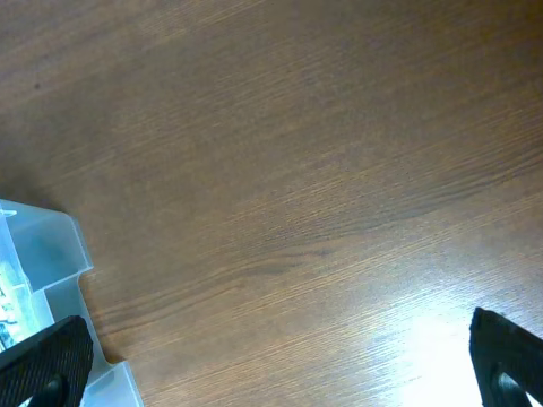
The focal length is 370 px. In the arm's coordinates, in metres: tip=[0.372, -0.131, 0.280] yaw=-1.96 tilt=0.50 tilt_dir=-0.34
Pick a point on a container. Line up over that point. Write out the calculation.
Container: pixel (33, 235)
Where the gripper would land: (272, 254)
Error right in the image ≈ -0.194 m
Error up in the image ≈ 0.021 m
Image right, in the arm's axes = (cos(yaw), sin(yaw)) = (cos(-1.96), sin(-1.96)) = (-0.379, -0.925)
Image up, in the arm's axes = (-sin(yaw), cos(yaw)) = (0.925, -0.379)
Move = error right · image right + error up · image up = -0.194 · (-0.379, -0.925) + 0.021 · (0.925, -0.379) = (0.093, 0.171) m
New position = tip + move = (0.372, -0.131) + (0.093, 0.171) = (0.465, 0.040) m
Distance to move = √(0.093² + 0.171²) = 0.195 m
Lined up already (within 0.02 m)? 0.195 ≥ 0.02, so no
